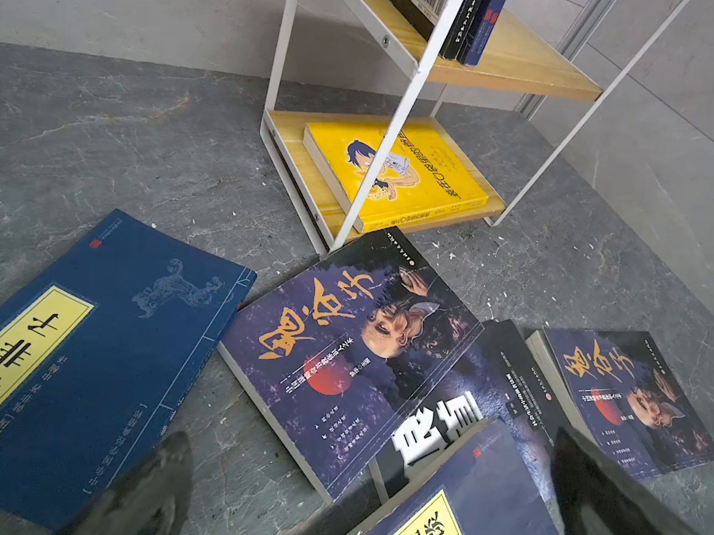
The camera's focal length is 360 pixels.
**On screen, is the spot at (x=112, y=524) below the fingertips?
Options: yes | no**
yes

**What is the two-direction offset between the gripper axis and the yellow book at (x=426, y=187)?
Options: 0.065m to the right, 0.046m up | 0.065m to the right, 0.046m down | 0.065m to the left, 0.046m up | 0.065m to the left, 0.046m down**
0.065m to the right, 0.046m down

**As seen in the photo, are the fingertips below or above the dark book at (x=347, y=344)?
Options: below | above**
below

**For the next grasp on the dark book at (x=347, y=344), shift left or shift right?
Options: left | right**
left

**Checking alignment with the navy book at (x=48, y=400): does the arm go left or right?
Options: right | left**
left

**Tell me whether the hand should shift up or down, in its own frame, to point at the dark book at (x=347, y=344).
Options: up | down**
down

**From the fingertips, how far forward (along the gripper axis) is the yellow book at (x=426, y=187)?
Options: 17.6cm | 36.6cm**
36.6cm

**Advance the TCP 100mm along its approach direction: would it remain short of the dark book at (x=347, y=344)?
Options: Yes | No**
Yes

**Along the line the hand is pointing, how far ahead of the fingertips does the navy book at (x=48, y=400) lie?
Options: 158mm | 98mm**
98mm

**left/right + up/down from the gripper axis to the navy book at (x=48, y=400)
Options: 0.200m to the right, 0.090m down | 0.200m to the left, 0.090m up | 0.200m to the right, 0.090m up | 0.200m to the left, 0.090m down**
0.200m to the left, 0.090m down

